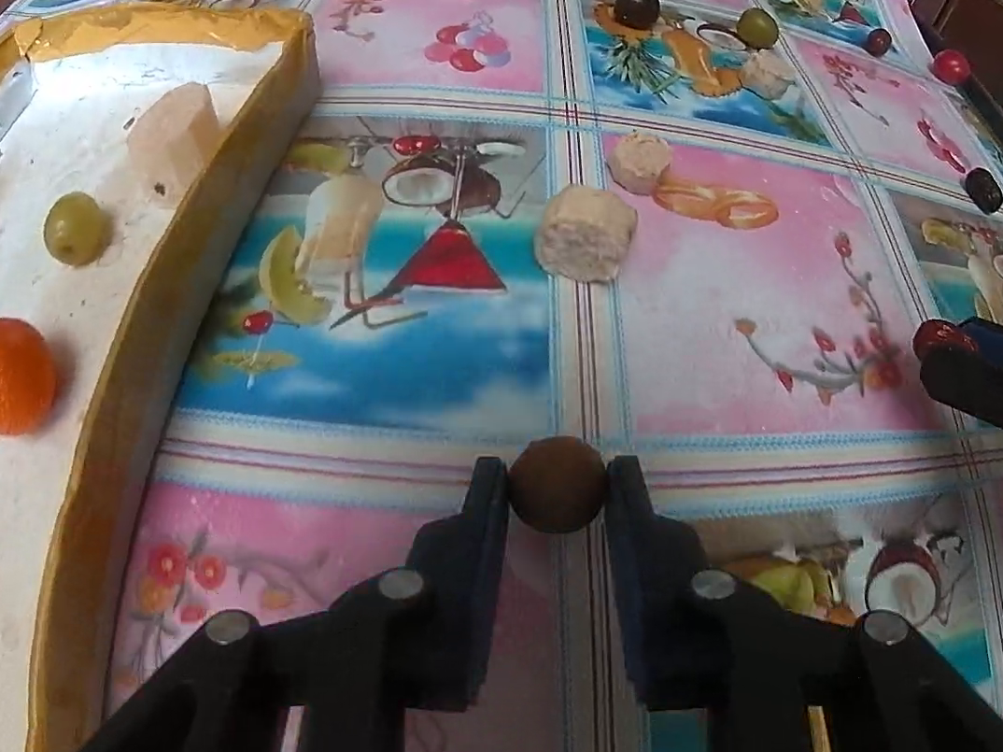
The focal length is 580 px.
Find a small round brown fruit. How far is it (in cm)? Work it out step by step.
Pixel: (560, 484)
Endpoints: (558, 435), (558, 534)
Span in pixels = 534 − 435 = 99 px
Actual span ≈ 2.1 cm
Depth = focal length × actual span / span in pixels = 580 × 2.1 / 99 = 12.3 cm
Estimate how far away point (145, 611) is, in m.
0.105
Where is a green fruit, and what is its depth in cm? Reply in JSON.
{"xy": [73, 230], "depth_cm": 14.1}
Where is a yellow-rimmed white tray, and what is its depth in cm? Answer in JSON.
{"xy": [96, 393], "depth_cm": 9.5}
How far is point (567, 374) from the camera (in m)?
0.163
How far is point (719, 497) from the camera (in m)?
0.149
